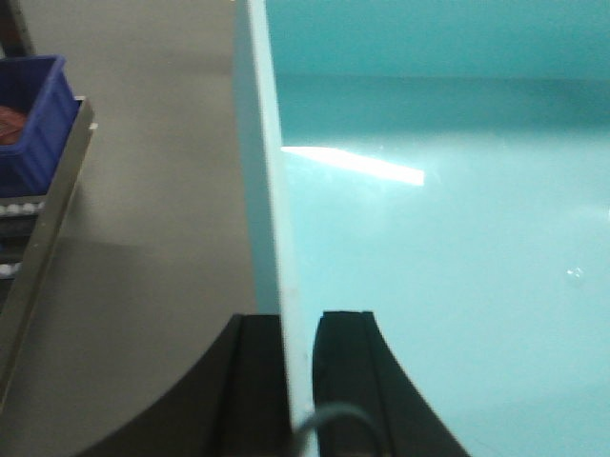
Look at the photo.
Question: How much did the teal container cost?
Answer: I can't tell its price from the photo.

Question: Depth of point (x=578, y=84) from the viewer (inches)? Return JSON.
Answer: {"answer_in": 17.9}

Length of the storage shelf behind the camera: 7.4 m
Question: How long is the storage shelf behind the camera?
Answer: The storage shelf behind the camera is 7.4 m long.

Question: how far the blue bin at (x=448, y=219) from point (x=528, y=432)
In inches, please. Return JSON.
Answer: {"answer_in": 3.8}

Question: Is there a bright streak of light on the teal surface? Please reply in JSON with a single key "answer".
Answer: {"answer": "yes"}

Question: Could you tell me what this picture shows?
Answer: It shows a close view of a smooth teal container with a bright streak of reflected light, beside a plain grey-brown surface, with a dark blue container holding something reddish-brown at the left and black gripper fingers at the bottom.

